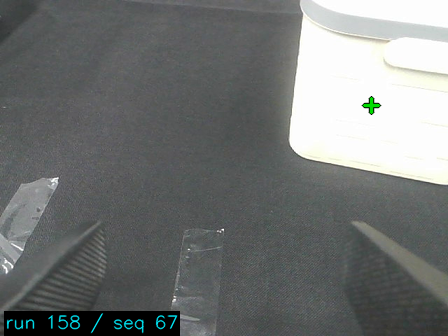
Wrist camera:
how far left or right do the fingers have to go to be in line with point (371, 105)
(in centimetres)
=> right: 15.1
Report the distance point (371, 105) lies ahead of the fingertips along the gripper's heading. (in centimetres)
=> 24.1
